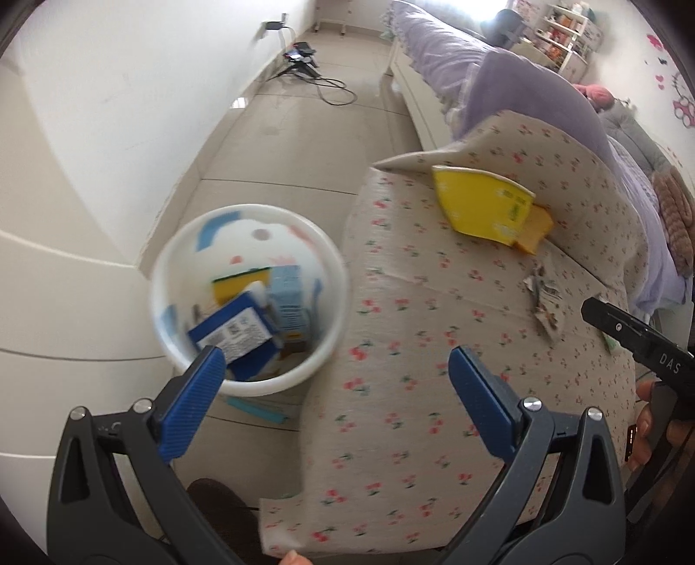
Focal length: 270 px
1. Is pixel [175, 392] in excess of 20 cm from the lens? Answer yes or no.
no
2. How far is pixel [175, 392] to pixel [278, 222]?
roughly 22.8 cm
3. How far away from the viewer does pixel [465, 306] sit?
roughly 23.7 cm
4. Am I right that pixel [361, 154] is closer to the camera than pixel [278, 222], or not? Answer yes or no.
no
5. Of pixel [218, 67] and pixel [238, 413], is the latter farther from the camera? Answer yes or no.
no
